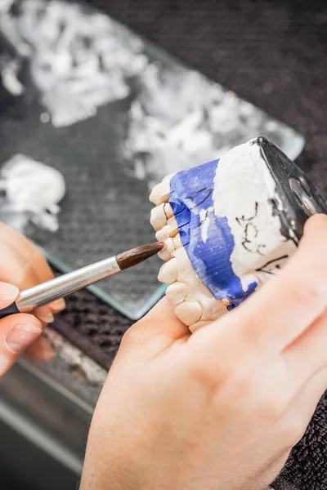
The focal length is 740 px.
<question>Give the 3D distance separating pixel (8, 332) and the plaster teeth seen at (180, 267).</question>
<answer>8.1 cm.</answer>
<question>Is pixel (239, 250) or is pixel (8, 332) the farther one from the camera?</question>
<answer>Pixel (8, 332).</answer>
<question>I need to know which is nearer the camera, the plaster teeth seen at (180, 267) or pixel (93, 345).</question>
<answer>The plaster teeth seen at (180, 267).</answer>
<question>For this image, determine the depth of pixel (304, 413).</question>
<answer>24.2 cm.</answer>
<question>How far off is pixel (93, 345) from pixel (239, 250)?</question>
<answer>14.8 cm.</answer>
